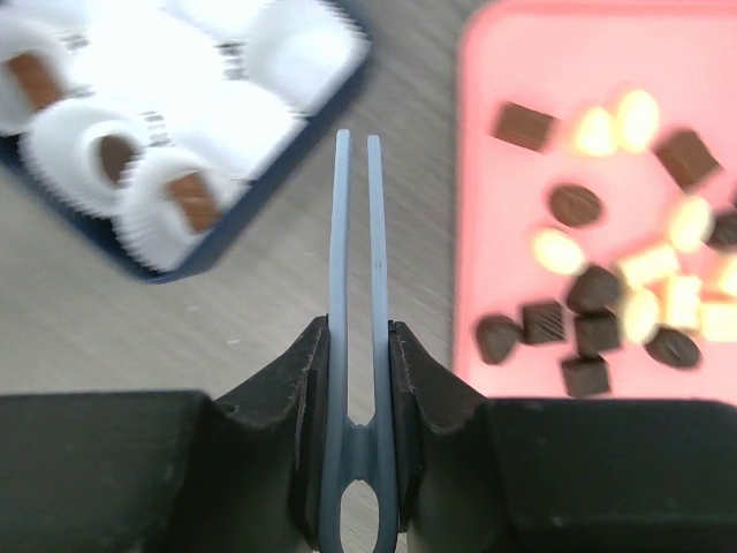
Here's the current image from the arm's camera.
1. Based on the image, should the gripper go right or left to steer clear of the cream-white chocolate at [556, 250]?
left
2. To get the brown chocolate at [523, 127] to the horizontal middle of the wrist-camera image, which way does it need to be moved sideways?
left
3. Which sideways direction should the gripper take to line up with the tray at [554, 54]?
right
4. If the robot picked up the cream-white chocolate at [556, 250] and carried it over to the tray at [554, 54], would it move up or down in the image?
up
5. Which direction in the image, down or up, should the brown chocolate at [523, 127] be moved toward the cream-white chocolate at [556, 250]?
down
